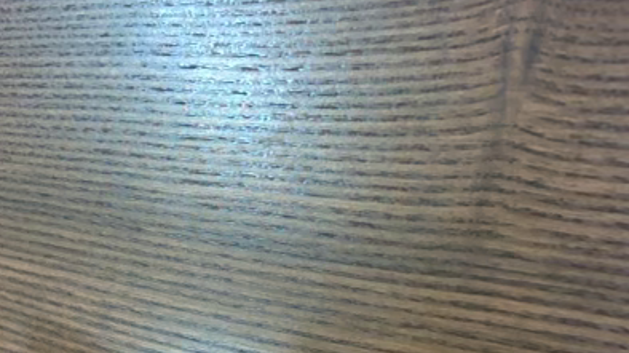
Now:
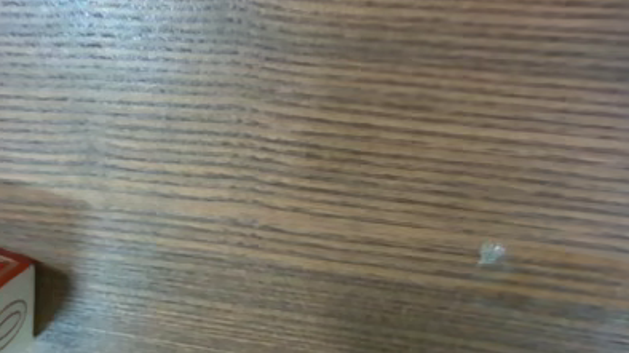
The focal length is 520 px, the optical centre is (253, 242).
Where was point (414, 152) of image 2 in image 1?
out of view
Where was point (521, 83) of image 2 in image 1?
out of view
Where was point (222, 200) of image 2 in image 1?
out of view
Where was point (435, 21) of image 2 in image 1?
out of view
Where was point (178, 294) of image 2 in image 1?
out of view
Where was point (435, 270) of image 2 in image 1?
out of view
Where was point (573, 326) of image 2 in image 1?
out of view
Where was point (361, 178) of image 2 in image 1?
out of view
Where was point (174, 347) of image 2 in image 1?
out of view
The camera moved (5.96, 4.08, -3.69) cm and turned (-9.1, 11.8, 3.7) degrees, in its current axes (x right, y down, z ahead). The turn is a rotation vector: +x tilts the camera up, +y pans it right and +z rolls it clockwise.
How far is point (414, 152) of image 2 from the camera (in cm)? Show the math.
In image 1: out of view, so can't triangulate
Depth ≈ 12.0 cm
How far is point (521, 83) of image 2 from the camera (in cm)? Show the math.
In image 1: out of view, so can't triangulate
Depth ≈ 11.0 cm
